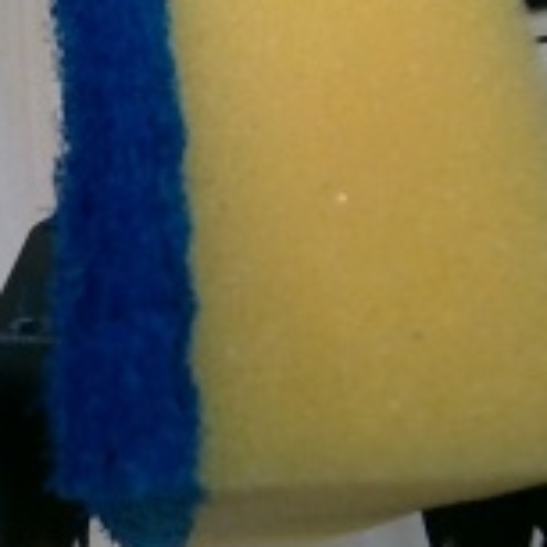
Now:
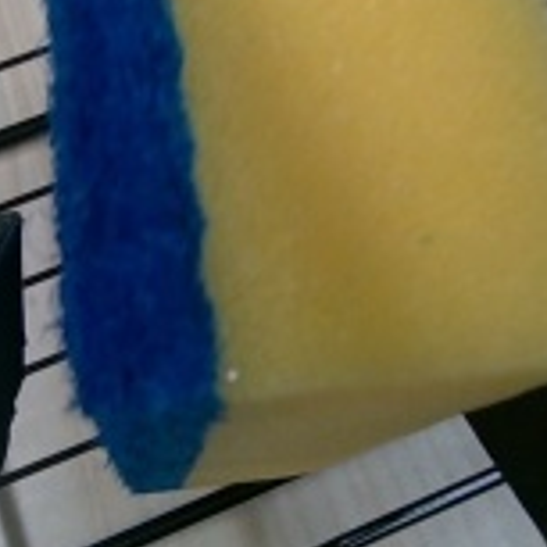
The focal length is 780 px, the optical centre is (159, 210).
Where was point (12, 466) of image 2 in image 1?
hidden
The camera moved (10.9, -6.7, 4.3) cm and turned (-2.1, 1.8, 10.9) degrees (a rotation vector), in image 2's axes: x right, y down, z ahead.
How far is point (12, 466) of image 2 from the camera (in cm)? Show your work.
Same point in image 1: hidden, so can't triangulate
Estimated depth ~ 17.9 cm
